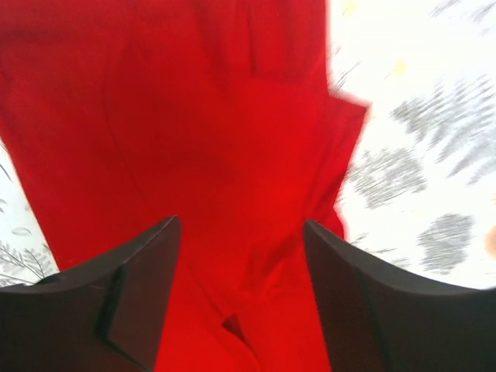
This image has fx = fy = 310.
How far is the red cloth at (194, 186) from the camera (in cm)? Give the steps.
Actual size ≈ 23.3 cm
Edges: (23, 186), (339, 186)
Size in pixels = 339 - 23 = 316 px
Distance = focal length * actual size / size in pixels = 310 * 23.3 / 316 = 22.9 cm
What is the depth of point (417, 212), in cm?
26.0
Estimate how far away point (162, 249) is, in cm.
12.1
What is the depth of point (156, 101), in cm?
21.0
